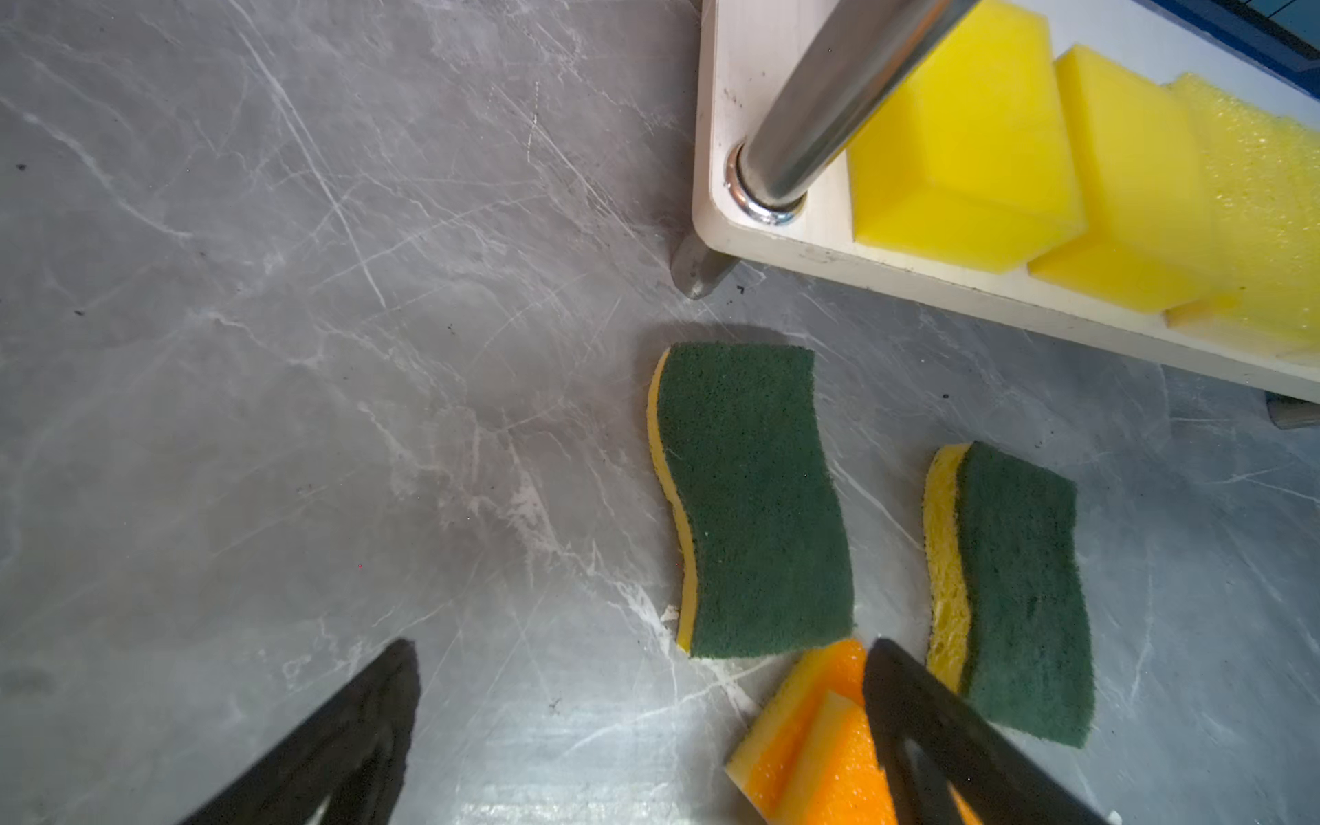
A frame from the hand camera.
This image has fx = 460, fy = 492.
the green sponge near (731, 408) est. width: 6.6 centimeters.
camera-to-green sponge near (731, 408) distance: 18.4 centimeters.
